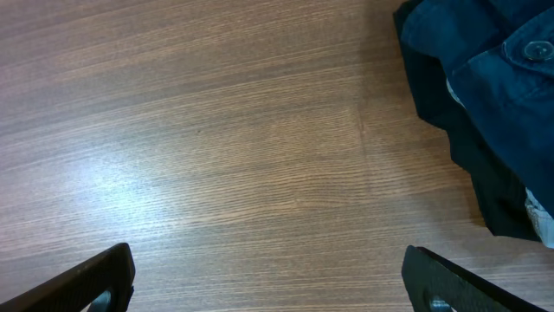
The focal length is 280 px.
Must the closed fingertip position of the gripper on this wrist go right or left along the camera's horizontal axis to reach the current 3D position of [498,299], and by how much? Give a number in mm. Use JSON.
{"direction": "right", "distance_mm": 48}

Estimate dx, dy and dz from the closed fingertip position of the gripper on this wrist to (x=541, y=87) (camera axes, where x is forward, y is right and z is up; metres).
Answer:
(0.076, 0.164, 0.077)

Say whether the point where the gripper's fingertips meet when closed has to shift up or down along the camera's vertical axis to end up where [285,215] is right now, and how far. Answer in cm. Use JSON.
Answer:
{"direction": "down", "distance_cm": 2.6}

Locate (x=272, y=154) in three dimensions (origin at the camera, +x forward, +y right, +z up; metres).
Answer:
(0.298, -0.002, 0.001)

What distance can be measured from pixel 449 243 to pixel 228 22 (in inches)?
13.11

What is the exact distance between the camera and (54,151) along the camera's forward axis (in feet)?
1.10

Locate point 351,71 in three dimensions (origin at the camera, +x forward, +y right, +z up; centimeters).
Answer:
(30.1, 8.4, 9.0)

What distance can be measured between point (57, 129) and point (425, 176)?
1.385 ft

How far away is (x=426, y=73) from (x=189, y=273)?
31.0 cm

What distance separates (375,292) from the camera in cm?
26.3

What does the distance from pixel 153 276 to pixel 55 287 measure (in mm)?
264

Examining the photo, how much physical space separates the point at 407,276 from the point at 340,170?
195mm

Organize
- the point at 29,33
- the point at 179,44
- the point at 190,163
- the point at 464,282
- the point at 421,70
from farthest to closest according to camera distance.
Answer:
1. the point at 29,33
2. the point at 179,44
3. the point at 190,163
4. the point at 421,70
5. the point at 464,282

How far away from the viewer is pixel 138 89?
0.33 metres

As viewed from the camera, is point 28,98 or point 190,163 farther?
point 28,98

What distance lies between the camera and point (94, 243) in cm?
31.0

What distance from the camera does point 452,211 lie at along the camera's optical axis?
266mm

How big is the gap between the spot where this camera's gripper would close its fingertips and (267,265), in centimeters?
20.1

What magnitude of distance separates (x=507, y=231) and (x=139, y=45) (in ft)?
1.42

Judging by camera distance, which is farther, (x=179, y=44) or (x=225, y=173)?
(x=179, y=44)

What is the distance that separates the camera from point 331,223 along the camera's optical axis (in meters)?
0.28

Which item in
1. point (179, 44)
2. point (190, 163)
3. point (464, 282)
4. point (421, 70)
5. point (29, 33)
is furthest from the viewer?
point (29, 33)

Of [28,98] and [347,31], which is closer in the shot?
[347,31]

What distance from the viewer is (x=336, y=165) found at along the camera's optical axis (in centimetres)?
28.8

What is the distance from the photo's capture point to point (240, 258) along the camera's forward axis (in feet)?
0.94

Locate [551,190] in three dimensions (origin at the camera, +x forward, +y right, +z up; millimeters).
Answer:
(191, 190, -24)

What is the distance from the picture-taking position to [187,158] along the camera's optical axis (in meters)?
0.31
